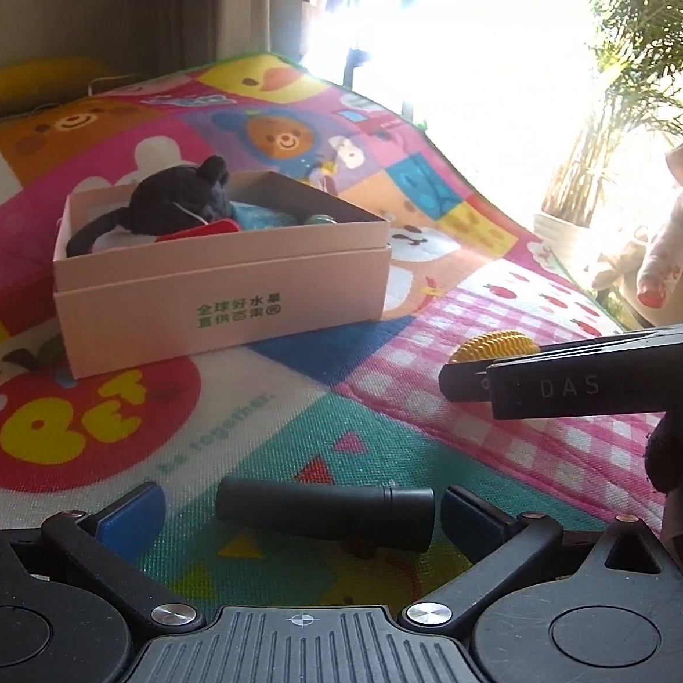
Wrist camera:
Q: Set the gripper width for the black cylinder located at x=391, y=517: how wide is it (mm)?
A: I'd put it at 19 millimetres.
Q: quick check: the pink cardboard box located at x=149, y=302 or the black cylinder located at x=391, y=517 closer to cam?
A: The black cylinder, I think.
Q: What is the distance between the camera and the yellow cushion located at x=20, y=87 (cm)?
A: Somewhere near 65.5 centimetres.
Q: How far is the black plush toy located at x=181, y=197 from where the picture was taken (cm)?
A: Estimated at 26.3 centimetres.
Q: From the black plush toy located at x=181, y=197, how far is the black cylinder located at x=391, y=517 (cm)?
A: Approximately 23.7 centimetres.
